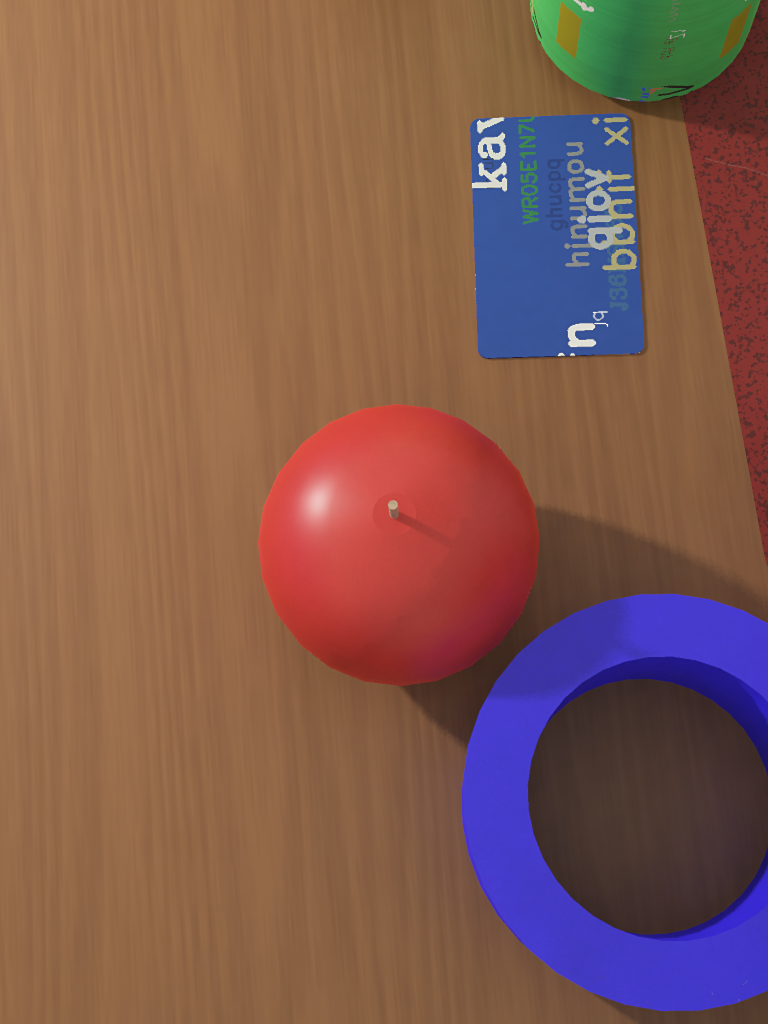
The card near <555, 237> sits 49 centimeters from the camera.
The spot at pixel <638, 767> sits 45 centimeters from the camera.
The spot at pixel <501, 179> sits 50 centimeters from the camera.
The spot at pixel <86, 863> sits 45 centimeters from the camera.
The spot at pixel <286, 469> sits 42 centimeters from the camera.
